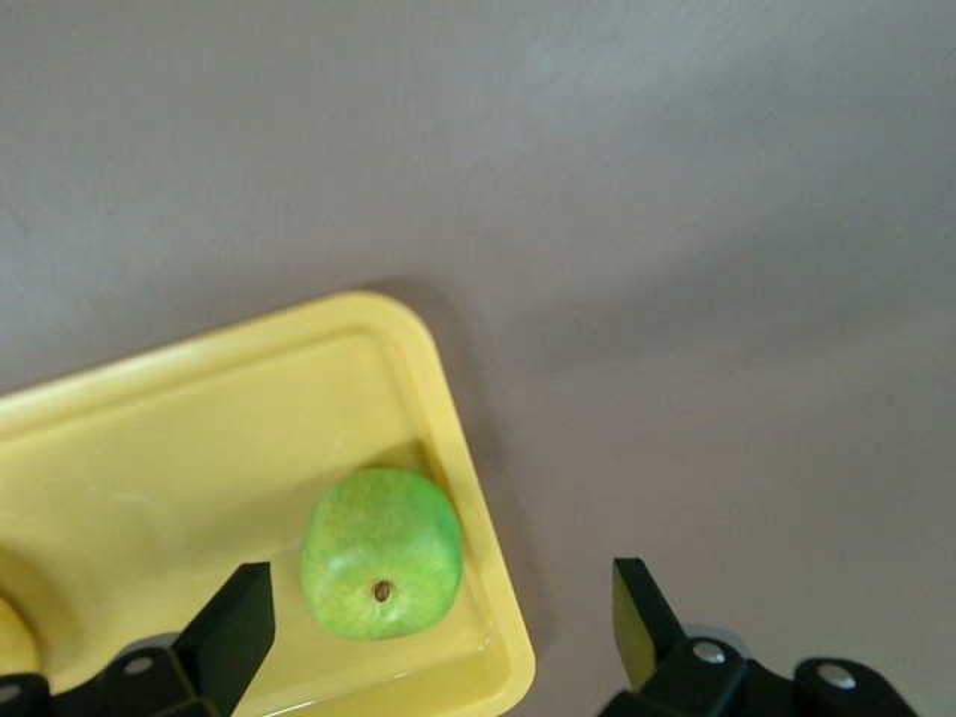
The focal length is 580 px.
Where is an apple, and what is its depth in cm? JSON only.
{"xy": [383, 556], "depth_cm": 25.4}
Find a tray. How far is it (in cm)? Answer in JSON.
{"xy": [179, 447], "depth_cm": 29.7}
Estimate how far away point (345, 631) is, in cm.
26.5
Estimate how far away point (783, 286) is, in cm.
31.2
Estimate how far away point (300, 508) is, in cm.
31.5
